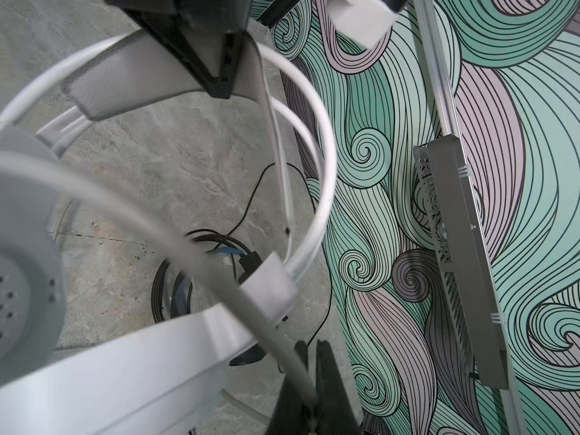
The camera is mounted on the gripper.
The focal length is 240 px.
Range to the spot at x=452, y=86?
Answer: 0.473 meters
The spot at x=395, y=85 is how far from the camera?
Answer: 0.548 meters
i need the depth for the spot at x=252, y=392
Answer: 0.483 meters
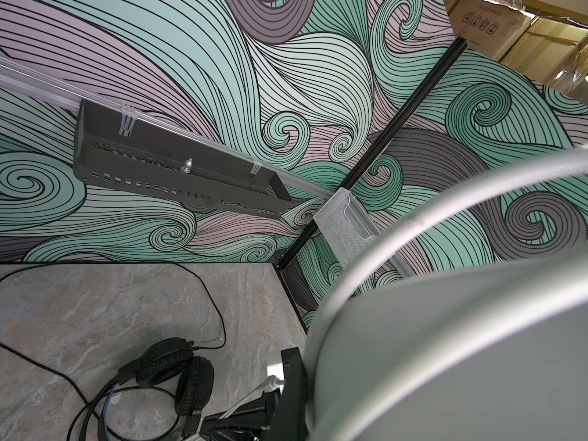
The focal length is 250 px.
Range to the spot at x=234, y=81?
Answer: 0.528 meters
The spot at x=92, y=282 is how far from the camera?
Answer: 0.618 meters
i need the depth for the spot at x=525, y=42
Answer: 1.485 meters
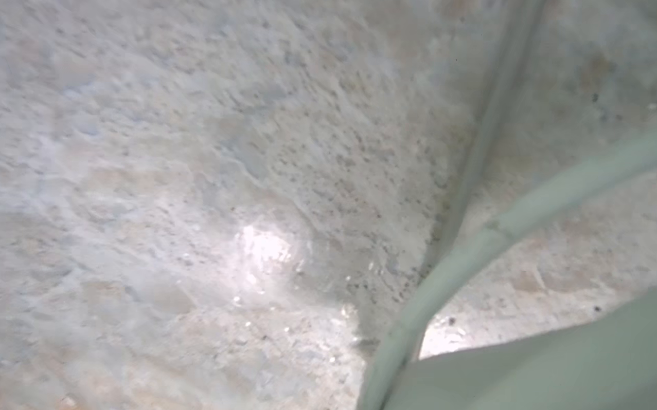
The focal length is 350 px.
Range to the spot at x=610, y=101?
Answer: 0.074 meters
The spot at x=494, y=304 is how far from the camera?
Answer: 0.093 meters
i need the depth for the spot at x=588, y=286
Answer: 0.086 meters
